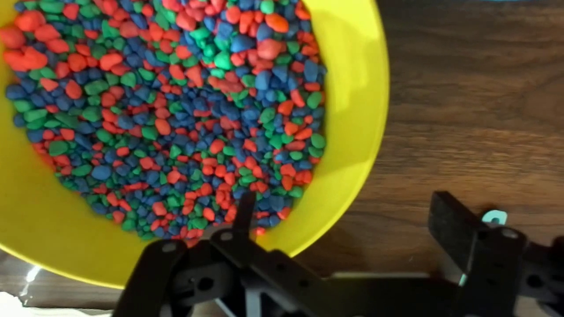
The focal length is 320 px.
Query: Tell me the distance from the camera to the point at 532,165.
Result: about 23 centimetres
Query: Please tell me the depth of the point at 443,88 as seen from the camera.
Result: about 20 centimetres
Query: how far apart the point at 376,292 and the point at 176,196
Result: about 12 centimetres
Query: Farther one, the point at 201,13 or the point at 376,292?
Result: the point at 201,13
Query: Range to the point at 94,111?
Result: about 15 centimetres
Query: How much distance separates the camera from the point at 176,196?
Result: about 17 centimetres
